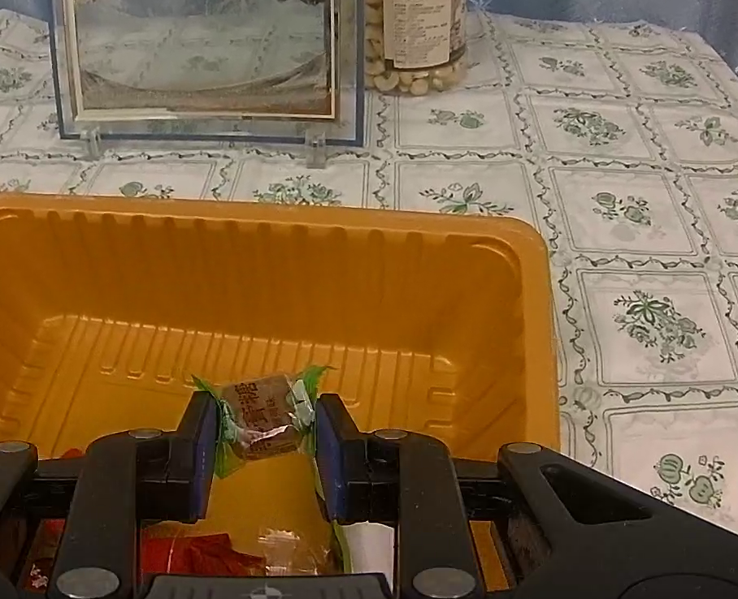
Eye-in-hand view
Looking through the camera, pixel (247, 262) is about 26 cm away.
Pixel (27, 403) appears at a camera distance of 26 cm.
Of pixel (175, 213) and pixel (474, 15), the one nearer the lens is pixel (175, 213).
Seen from the camera, pixel (197, 162) lies at a depth of 38 cm.
